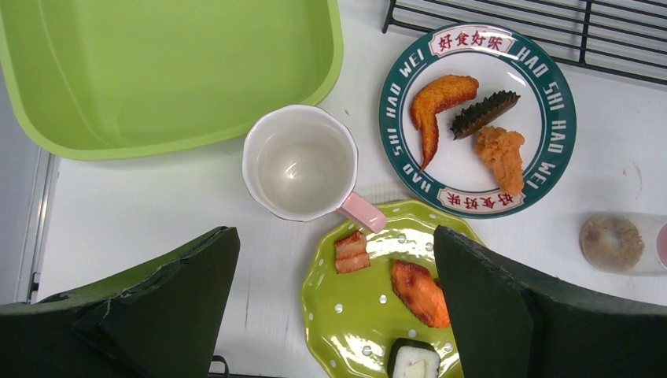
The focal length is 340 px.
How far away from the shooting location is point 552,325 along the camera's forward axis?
0.067 m

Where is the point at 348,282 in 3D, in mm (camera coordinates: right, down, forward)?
(10, 88, 336)

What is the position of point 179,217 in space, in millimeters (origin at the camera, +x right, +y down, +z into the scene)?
(-163, 26, 349)

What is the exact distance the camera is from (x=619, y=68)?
37.1 centimetres

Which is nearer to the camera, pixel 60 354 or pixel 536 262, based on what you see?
pixel 60 354

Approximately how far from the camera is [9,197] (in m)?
0.340

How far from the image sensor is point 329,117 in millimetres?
243

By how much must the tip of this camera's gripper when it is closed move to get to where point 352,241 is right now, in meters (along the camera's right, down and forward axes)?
(0.016, 0.029, 0.182)

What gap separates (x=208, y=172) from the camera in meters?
0.354

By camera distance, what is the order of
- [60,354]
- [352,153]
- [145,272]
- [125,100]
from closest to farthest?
[60,354], [145,272], [352,153], [125,100]

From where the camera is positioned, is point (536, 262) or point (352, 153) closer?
point (352, 153)

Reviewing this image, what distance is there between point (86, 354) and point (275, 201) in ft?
0.660

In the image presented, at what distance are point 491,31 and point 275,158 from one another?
25.8 cm

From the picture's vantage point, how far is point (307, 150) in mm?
323

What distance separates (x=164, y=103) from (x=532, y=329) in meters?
0.385

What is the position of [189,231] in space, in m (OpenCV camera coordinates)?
(-0.152, 0.040, 0.348)

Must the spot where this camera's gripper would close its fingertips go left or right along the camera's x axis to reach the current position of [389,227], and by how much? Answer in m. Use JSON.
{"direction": "right", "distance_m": 0.053}

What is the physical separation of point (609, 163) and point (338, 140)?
30.9 centimetres

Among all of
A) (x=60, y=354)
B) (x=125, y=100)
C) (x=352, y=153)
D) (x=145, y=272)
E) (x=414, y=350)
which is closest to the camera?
(x=60, y=354)

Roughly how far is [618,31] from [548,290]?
44.2 centimetres

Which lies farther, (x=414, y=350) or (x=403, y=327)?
(x=403, y=327)

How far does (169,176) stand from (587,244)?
0.437m

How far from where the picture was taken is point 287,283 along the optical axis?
1.131 ft

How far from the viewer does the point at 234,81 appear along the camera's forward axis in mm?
362

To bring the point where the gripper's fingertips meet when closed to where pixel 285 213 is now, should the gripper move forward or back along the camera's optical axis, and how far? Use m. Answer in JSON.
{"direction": "forward", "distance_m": 0.092}

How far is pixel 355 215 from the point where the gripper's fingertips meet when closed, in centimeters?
10.4

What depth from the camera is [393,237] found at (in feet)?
1.123
